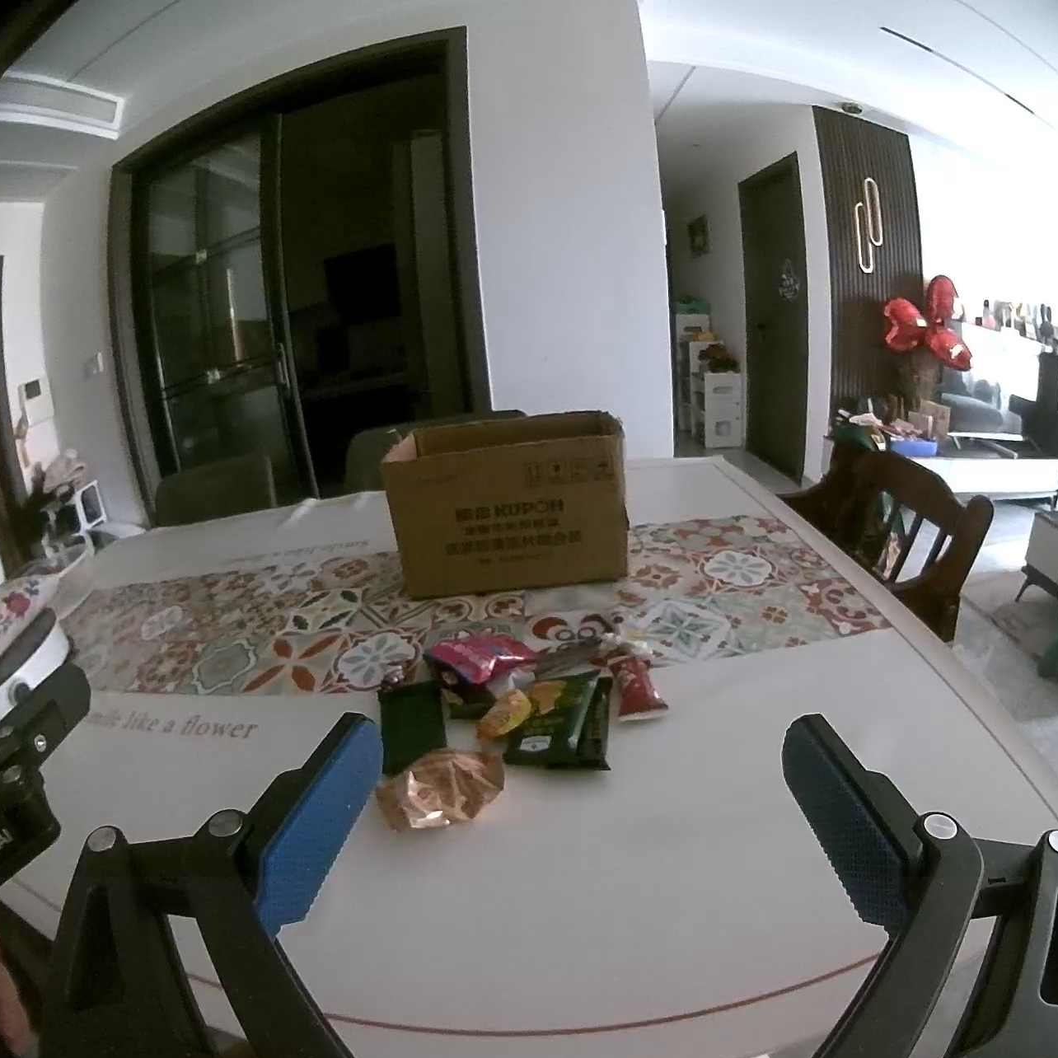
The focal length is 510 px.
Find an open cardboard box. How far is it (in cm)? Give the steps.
Position in the image: (509, 507)
Endpoints: (390, 514), (625, 494)
Span in pixels = √((625 - 390)² + (514 - 494)²) = 236 px
Real span ≈ 22.9 cm
Depth = focal length · real span / span in pixels = 510 · 22.9 / 236 = 49.5 cm
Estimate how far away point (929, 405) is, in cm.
222.3
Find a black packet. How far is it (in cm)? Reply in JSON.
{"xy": [410, 726], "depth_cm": 33.9}
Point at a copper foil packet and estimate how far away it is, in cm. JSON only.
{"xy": [439, 792], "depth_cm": 26.2}
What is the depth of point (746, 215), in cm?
286.6
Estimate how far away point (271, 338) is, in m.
1.46
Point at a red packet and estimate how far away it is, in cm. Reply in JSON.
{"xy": [637, 693], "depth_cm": 34.4}
